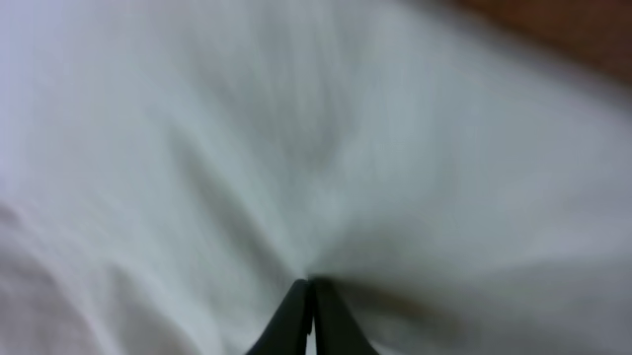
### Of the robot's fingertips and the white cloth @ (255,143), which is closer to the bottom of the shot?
the robot's fingertips

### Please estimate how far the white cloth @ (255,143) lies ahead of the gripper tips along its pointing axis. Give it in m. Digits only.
0.027

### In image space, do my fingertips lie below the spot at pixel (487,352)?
no

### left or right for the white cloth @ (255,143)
left

